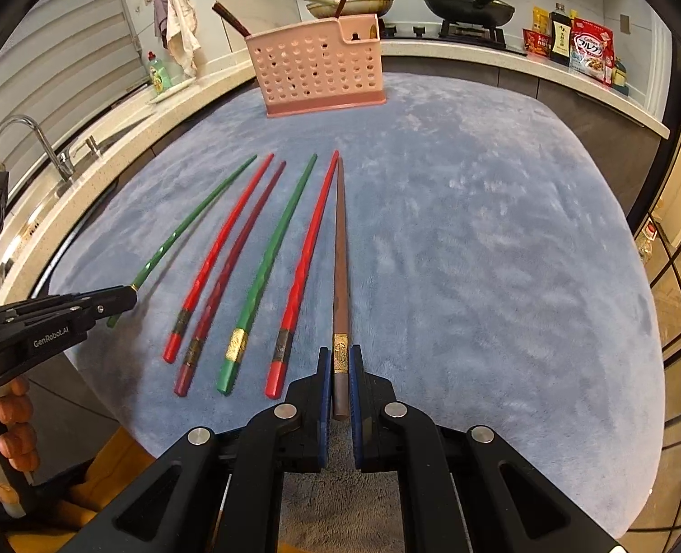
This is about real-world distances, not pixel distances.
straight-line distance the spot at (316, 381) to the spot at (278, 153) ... 27.6 cm.
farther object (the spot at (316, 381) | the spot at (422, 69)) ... The spot at (422, 69).
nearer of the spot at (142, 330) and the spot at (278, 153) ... The spot at (142, 330).
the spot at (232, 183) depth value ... 27.3 cm.
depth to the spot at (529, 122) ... 29.9 cm.
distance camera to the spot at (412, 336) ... 15.0 cm.
